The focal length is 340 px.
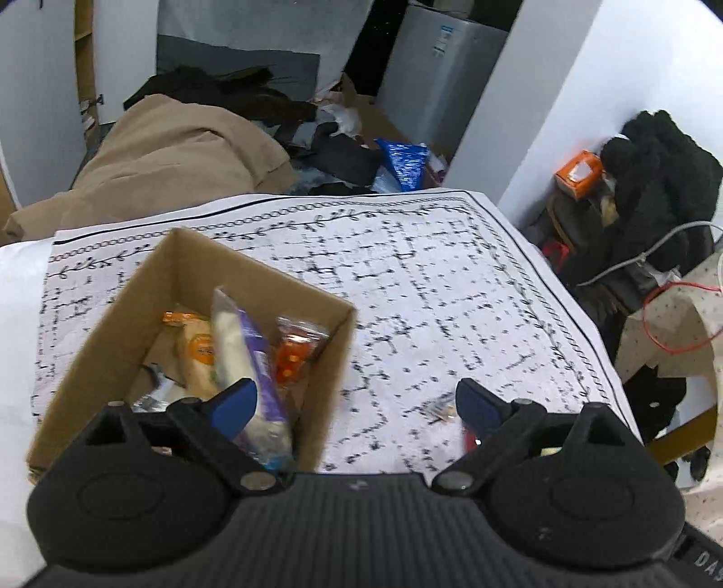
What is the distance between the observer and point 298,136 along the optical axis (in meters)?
1.169

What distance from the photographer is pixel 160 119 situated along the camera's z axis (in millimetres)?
604

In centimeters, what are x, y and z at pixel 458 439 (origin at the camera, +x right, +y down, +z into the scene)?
(9.4, 12.8, 28.2)

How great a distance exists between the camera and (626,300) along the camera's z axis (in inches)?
24.45

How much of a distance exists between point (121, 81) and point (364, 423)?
1743 mm

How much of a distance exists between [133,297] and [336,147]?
125.6 cm

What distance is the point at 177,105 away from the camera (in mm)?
665

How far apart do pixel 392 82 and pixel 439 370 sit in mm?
1442

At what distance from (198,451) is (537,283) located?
0.479 meters

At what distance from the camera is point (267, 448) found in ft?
0.604

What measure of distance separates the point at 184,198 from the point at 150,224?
4.86 inches

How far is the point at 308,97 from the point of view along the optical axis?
5.010 feet

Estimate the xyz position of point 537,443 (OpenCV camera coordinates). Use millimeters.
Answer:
(52, 41, 80)

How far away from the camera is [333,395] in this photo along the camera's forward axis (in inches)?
7.67

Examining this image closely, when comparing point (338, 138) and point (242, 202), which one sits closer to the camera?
point (242, 202)

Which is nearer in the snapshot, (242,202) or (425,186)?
(242,202)

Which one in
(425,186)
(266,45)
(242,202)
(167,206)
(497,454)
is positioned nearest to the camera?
(497,454)

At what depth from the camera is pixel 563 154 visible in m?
0.744

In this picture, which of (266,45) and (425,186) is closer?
(425,186)

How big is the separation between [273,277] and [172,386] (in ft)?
0.369

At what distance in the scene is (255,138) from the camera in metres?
0.715

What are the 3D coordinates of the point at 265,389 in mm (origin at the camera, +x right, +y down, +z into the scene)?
(-57, 55, 198)

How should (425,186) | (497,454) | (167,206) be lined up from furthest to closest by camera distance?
(425,186) → (167,206) → (497,454)
